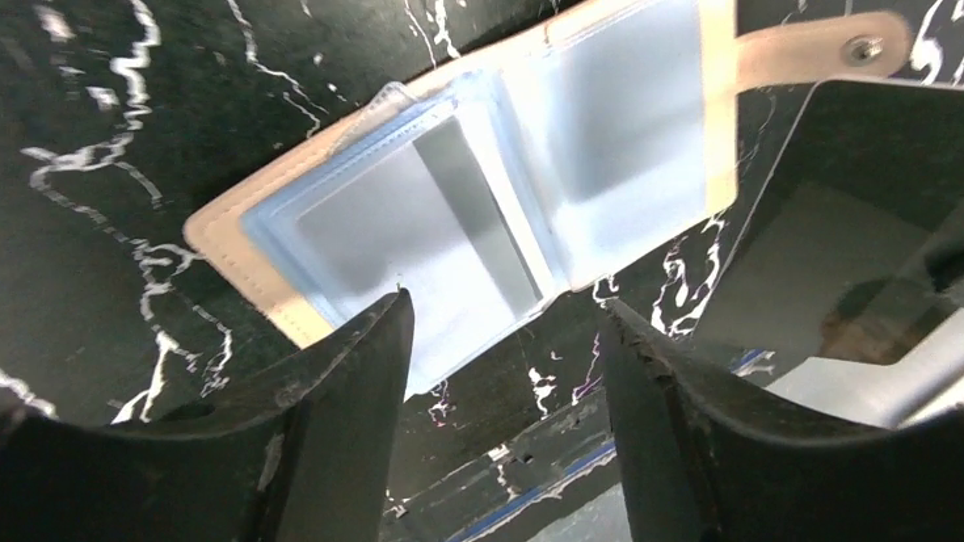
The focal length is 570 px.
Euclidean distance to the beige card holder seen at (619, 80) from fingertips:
0.071 m
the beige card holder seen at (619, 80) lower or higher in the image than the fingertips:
higher
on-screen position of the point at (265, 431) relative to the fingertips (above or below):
below
